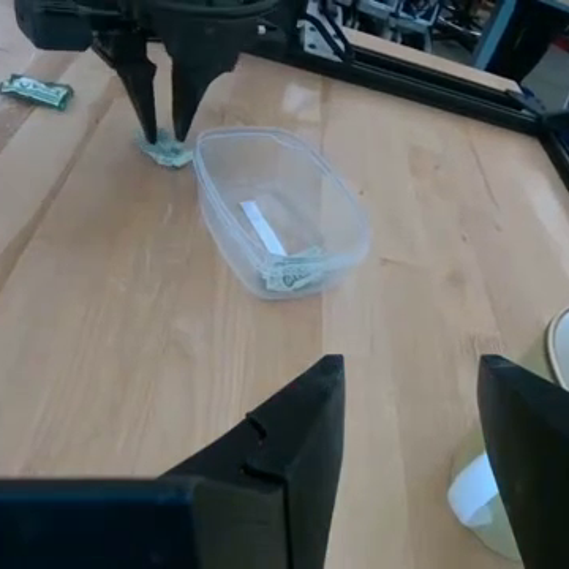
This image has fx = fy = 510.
In the pointing direction, the distance still to close between the jaws and the white strip at column 250, row 206 is 29.9 cm.
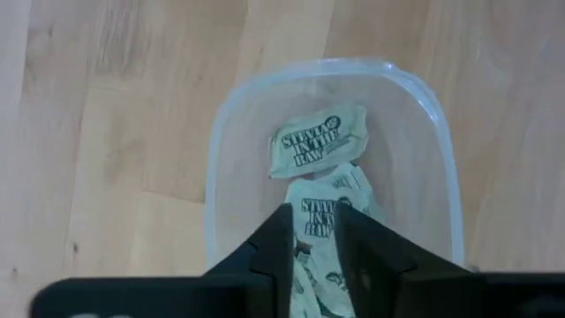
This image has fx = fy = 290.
In the pointing direction, the distance still to close between the jaws and the green-white packet at column 319, row 140 is 4.3 cm.
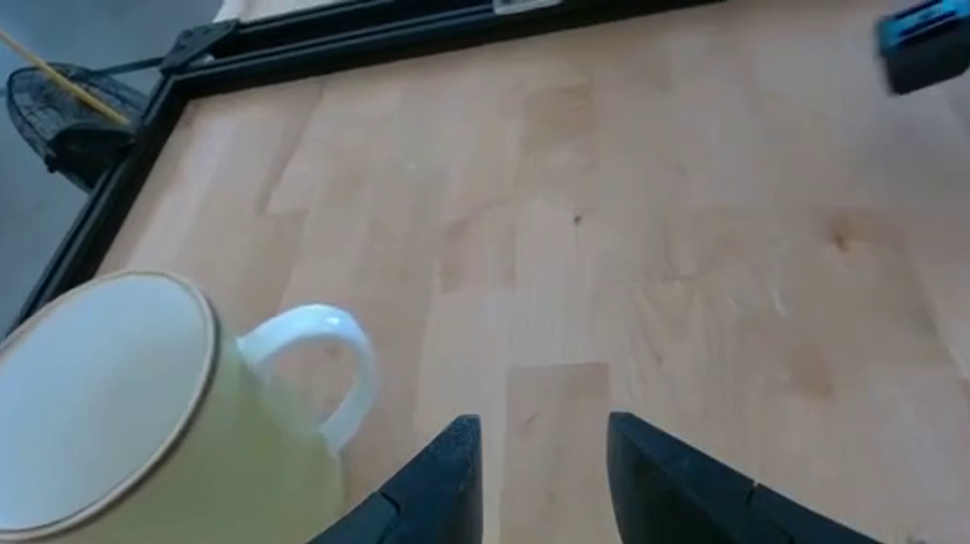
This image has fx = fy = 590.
In the pointing direction, the distance still to close between the jaws and the mug is 4.5 cm.
